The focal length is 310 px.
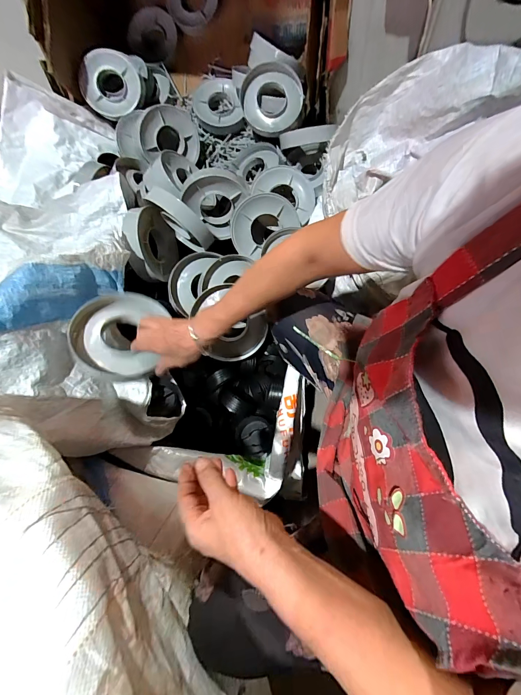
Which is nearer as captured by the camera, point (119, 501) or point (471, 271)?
point (471, 271)

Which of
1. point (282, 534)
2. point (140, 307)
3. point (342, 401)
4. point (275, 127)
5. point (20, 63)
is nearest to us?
point (282, 534)

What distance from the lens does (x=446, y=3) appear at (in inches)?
25.76

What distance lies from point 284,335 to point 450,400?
377mm

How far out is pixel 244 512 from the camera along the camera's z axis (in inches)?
11.27

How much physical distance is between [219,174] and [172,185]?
13.0 cm

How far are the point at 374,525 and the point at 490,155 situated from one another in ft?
1.012

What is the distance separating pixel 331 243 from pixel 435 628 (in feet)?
1.169

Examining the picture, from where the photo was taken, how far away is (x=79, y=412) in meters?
0.529

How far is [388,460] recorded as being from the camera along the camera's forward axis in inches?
10.44

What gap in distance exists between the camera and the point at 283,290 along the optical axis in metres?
0.426

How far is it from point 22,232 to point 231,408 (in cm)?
56.6

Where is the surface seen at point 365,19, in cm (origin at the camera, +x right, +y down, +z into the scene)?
(24.9, -77.3, 65.3)

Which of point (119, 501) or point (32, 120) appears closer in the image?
point (119, 501)

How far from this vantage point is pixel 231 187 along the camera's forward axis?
26.41 inches

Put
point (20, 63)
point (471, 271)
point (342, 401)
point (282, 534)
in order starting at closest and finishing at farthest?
1. point (471, 271)
2. point (282, 534)
3. point (342, 401)
4. point (20, 63)

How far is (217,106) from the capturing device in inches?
36.74

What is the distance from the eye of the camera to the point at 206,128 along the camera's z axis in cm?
91.9

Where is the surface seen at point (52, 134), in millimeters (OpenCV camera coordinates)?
(-603, -633, 928)

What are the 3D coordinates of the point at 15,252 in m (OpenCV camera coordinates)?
(-0.480, -0.194, 0.651)

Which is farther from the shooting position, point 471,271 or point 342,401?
point 342,401

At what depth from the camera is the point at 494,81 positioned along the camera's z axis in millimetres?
468

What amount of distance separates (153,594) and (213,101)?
3.871ft
